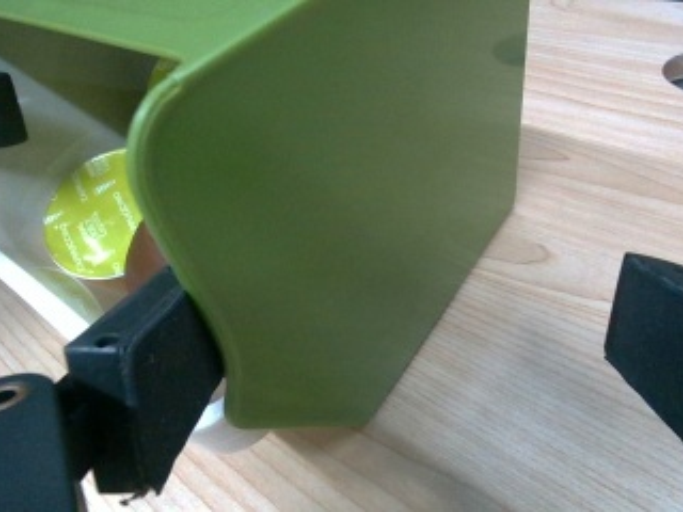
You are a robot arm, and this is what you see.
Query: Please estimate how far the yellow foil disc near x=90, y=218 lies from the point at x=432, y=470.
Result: Best guess: 15 cm.
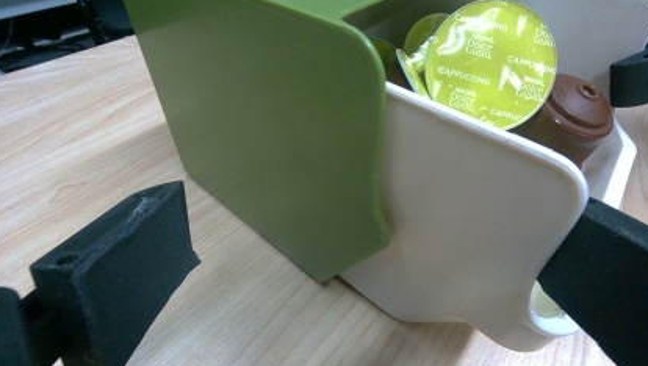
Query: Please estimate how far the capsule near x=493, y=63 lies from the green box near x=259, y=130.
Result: Best guess: 10 cm.
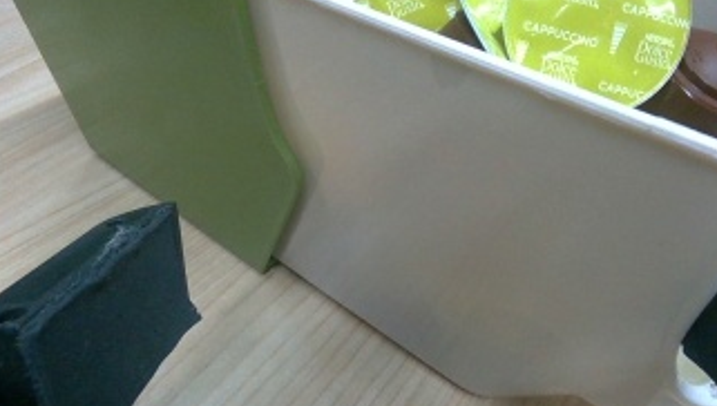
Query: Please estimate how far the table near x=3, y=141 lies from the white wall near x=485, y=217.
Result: Best guess: 26 cm.
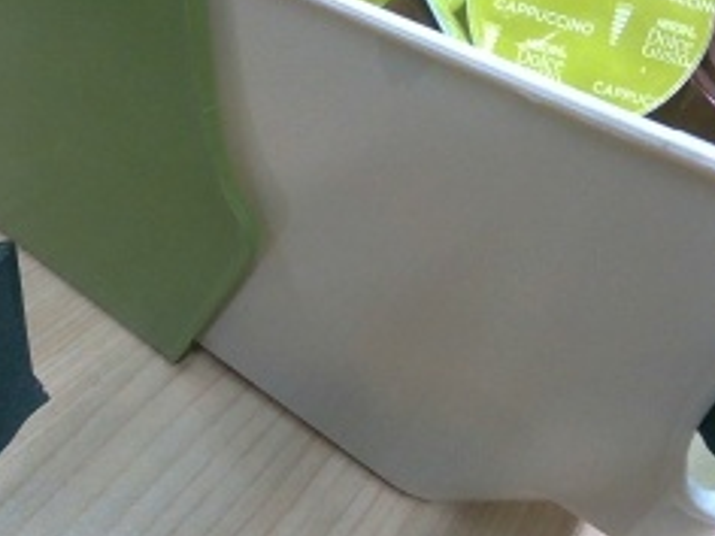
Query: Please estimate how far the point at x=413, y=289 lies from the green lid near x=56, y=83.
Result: Best guess: 9 cm.
